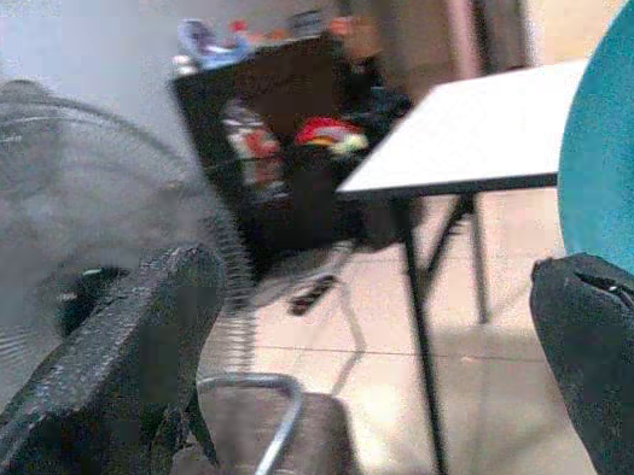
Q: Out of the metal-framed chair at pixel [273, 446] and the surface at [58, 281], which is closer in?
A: The nearer one is the surface at [58, 281].
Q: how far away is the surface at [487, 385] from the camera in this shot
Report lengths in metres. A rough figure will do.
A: It's 1.04 metres away.
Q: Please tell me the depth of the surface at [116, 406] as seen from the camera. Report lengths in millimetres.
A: About 64 millimetres.
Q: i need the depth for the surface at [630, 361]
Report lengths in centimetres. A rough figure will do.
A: I'd say 7 centimetres.
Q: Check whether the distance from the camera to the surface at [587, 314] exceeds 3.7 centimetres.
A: Yes.
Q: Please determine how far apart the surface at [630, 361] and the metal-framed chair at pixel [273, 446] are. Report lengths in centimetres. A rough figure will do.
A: It's about 52 centimetres.
